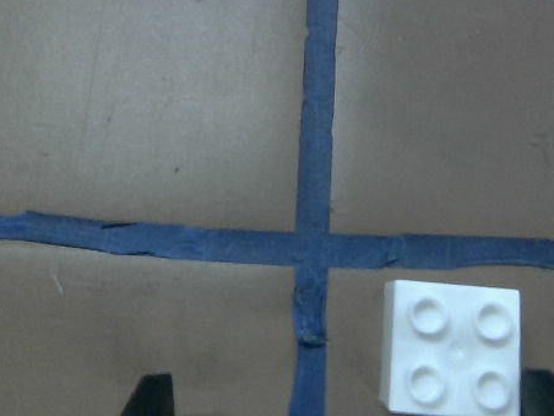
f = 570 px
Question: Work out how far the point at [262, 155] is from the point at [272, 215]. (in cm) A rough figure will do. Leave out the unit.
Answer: 2

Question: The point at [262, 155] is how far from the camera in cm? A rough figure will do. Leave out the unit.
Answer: 18

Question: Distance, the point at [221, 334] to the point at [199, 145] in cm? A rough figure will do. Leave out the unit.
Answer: 6

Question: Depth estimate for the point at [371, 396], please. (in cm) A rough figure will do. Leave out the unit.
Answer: 16

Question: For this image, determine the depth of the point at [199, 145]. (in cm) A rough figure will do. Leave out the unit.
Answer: 18

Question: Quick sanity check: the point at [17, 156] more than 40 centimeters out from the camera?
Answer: No.

